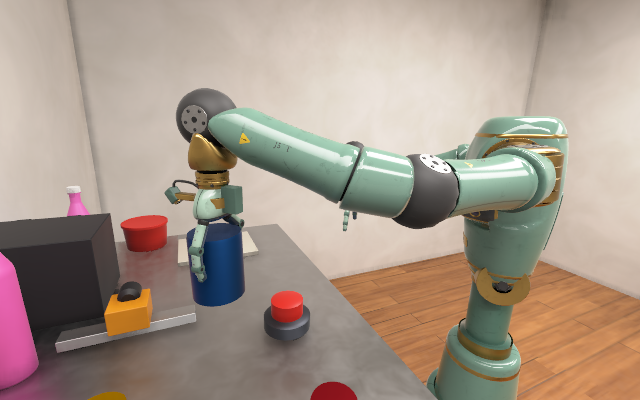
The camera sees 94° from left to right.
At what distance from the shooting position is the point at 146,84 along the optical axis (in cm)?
177.7

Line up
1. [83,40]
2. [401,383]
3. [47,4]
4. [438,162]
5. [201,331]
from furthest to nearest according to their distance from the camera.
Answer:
[83,40] > [47,4] > [201,331] > [401,383] > [438,162]

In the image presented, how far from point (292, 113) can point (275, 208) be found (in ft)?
2.382

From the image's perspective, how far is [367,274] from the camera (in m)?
2.801

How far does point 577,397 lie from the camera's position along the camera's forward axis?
157.7cm

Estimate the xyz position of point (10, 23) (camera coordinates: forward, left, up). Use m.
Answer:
(0.995, 1.035, 0.590)

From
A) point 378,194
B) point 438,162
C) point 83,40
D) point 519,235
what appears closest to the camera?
point 378,194

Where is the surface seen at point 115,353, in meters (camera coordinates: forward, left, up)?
(0.575, 0.395, -0.297)

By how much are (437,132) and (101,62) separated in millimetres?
2589

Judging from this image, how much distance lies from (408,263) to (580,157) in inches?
74.38

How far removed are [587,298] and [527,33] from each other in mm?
2536

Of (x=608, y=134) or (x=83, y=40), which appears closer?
(x=83, y=40)

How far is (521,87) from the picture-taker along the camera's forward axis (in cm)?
311.3

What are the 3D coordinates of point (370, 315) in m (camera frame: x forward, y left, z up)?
(2.203, -0.374, -0.856)

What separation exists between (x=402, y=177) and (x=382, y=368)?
0.425m

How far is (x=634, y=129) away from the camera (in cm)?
245.6

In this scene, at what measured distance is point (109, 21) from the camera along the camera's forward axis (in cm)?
163.9

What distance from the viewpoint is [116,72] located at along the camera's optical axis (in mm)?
1705

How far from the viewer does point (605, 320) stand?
222.3cm

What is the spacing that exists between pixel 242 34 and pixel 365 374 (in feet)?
6.703

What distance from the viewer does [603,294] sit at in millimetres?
2574
